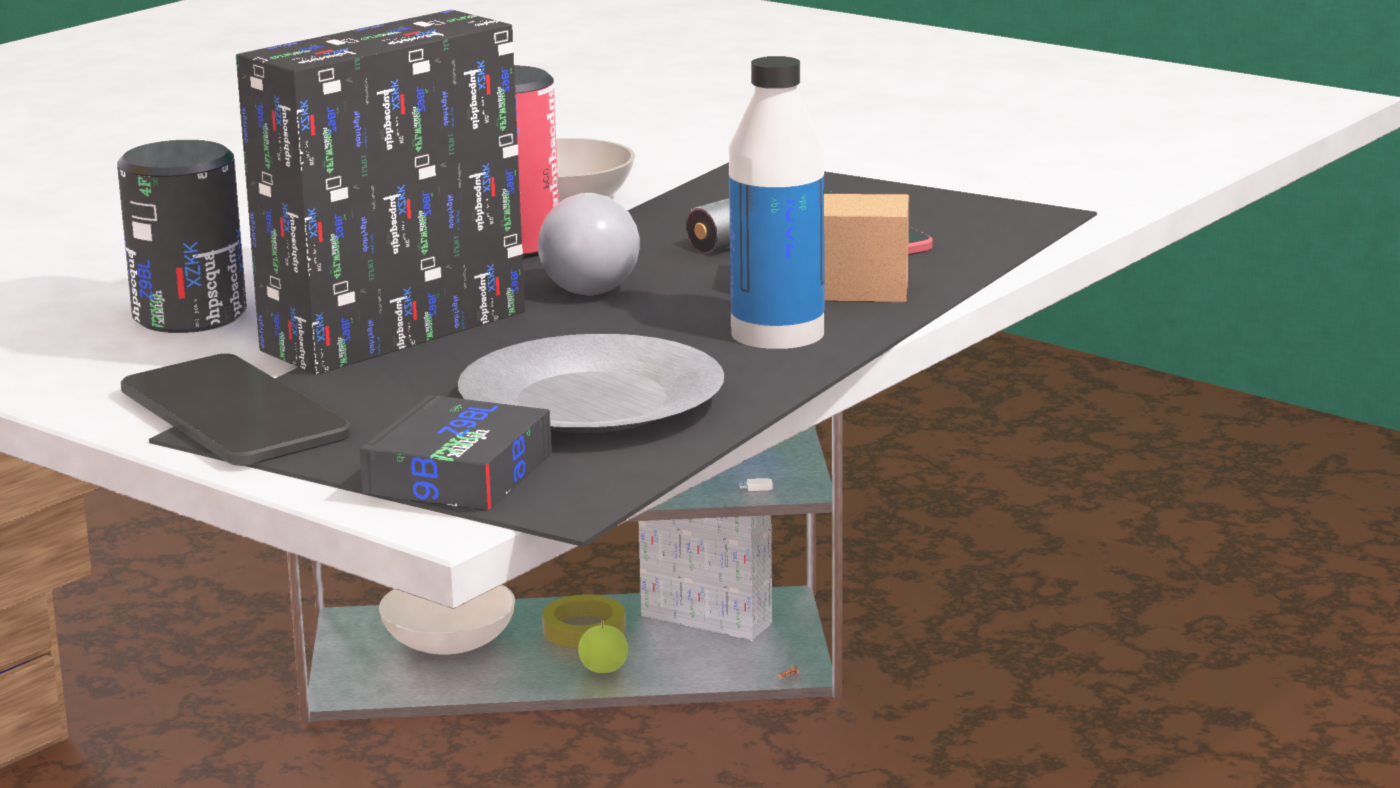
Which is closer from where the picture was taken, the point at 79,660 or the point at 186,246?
the point at 186,246

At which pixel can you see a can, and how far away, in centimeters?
[182, 235], 169.2 centimeters

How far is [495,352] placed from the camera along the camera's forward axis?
63.74 inches

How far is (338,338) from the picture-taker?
1.637 metres

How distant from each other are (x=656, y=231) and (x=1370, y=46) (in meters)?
2.248

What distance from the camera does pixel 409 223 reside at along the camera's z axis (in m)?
1.652

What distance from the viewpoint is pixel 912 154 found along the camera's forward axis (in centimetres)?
207.9

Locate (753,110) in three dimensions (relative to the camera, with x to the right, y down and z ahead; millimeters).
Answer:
(32, -172, 1628)

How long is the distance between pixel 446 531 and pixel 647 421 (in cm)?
17.4

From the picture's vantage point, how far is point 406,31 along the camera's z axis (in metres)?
1.654

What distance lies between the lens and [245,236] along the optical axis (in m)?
1.911

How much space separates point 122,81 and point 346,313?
0.793 m

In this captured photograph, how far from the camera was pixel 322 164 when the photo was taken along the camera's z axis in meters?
1.596

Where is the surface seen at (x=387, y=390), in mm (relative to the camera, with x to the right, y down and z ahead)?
(-187, -2, 1607)

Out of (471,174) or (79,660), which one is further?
(79,660)

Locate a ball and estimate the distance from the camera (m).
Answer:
[588, 244], 1.726 m

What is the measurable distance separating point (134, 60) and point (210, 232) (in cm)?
76.6

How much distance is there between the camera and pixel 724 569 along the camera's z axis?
10.988 feet

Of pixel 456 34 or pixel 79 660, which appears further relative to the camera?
pixel 79 660
